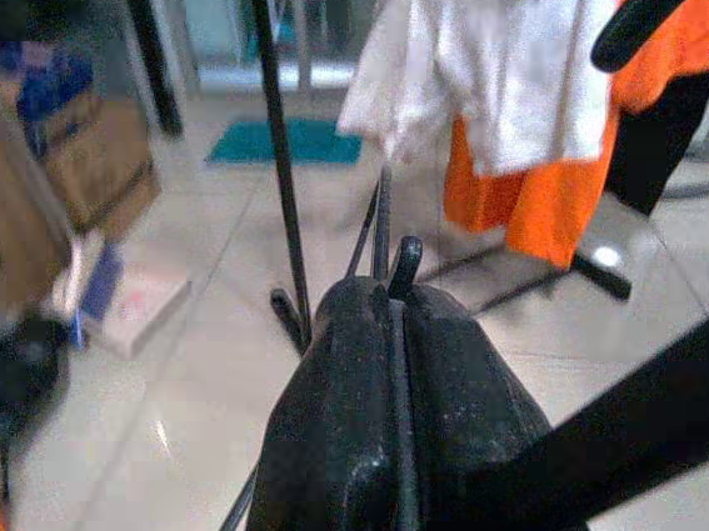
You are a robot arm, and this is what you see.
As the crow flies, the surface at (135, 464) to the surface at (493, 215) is 79 centimetres.
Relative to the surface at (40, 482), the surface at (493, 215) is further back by 19 centimetres.
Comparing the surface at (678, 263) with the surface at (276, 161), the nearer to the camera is the surface at (276, 161).
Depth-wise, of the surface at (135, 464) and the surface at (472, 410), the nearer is the surface at (472, 410).
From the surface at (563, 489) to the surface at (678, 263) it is 135 centimetres.
